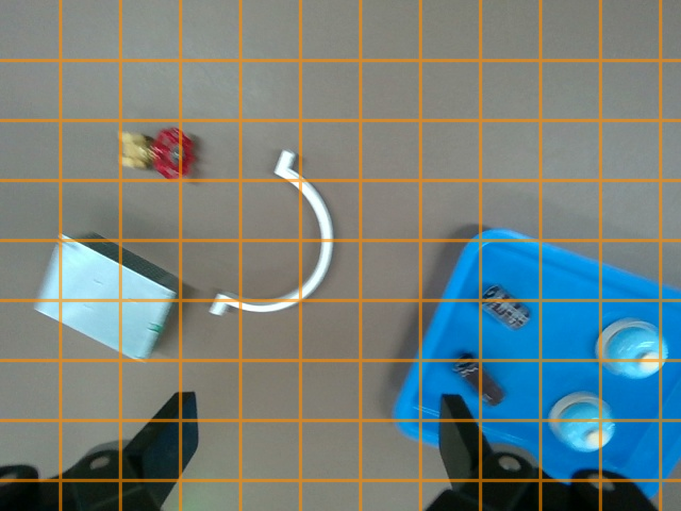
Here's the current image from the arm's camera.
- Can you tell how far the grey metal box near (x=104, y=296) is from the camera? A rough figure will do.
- That's 0.45 m.
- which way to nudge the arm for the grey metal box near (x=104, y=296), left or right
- From what I can see, left.
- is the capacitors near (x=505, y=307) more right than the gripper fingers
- yes
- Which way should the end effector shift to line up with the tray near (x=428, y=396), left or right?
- My answer: right.
